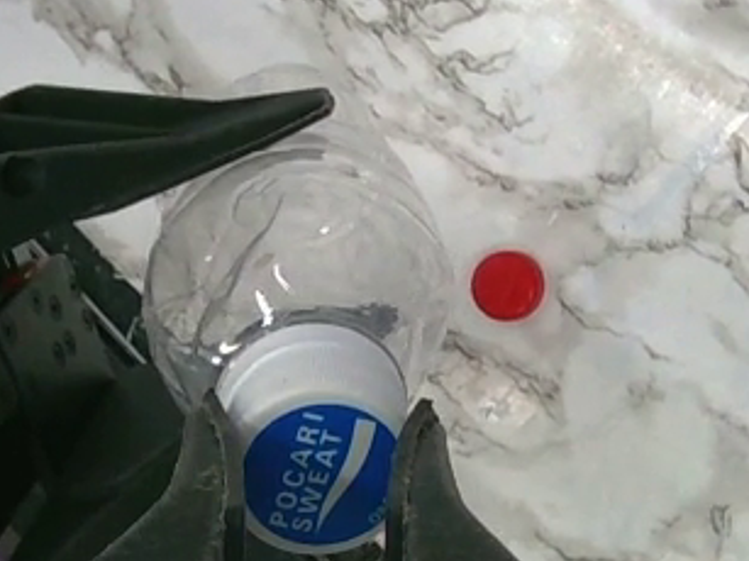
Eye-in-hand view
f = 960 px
Prompt: Which side of the bottle at [301, 276], left or right in the image, would need padding to protect it from a sideways knock against the red cap at [506, 281]?
A. left
B. right
Response: B.

Prompt: If the two objects were slid sideways until they lined up along the camera's line of sight, which would block the other from view, the red cap at [506, 281] or the bottle at [301, 276]?
A. the bottle
B. the red cap
Response: A.

Prompt: To make the bottle at [301, 276] bump the red cap at [506, 281] by a sideways shove, should the shove go rightward or leftward, as the camera sees it?
A. rightward
B. leftward
Response: A.

Prompt: If the camera's view of one object were obstructed by the other after lining them up, which would be doing the obstructing, the bottle at [301, 276] or the red cap at [506, 281]?
A. the red cap
B. the bottle
Response: B.

